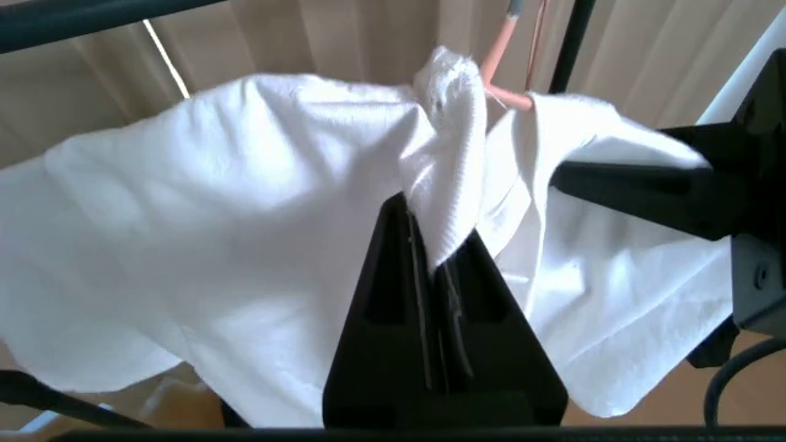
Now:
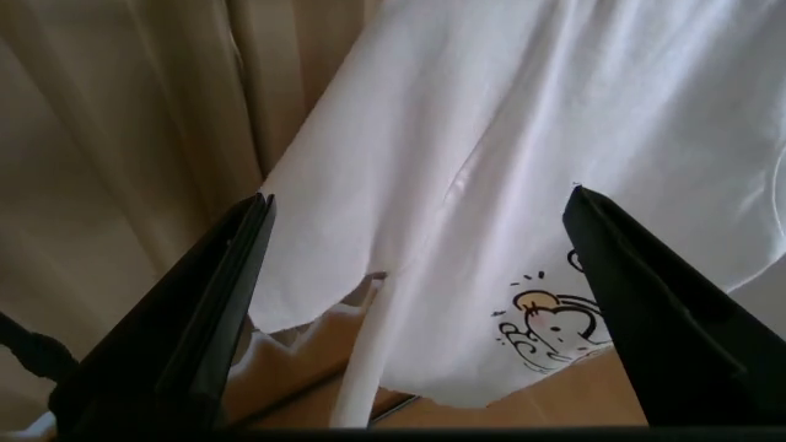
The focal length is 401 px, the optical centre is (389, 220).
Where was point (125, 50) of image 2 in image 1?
[93, 104]
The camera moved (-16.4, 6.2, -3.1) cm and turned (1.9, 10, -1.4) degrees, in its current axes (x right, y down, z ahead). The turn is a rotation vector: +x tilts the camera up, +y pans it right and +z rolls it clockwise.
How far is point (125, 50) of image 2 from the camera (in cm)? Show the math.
Match in image 1: (93, 104)
Lens distortion: small
Without the rotation = (93, 104) rotated by (-1.9, -10, 1.4) degrees = (-25, 91)
Disparity in x = -25 - 125 = -150 px
Pixels from centre = -25 - 389 = -414 px
Depth = (focal length * move right - pixels from centre * move ahead) / disparity = (401 * (-16.4) - (-414) * (-3.1)) / (-150) = (-6576.4 - 1283.4) / (-150) = -7859.8 / (-150) = 52.4 cm
